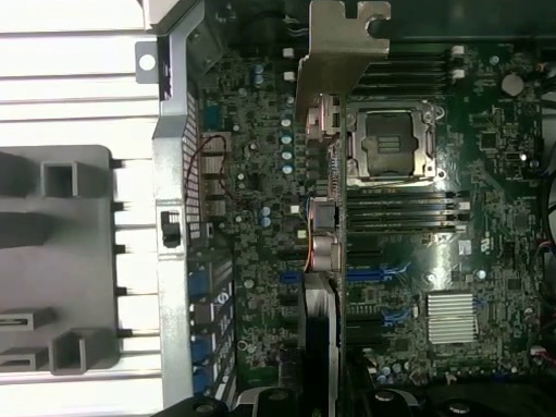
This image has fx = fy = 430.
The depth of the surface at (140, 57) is 25.5 centimeters.
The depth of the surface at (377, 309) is 37.9 centimeters.
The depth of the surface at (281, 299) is 38.2 centimeters.
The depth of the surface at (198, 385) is 26.1 centimeters.
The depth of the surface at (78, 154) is 40.7 centimeters.
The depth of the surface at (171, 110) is 25.3 centimeters.
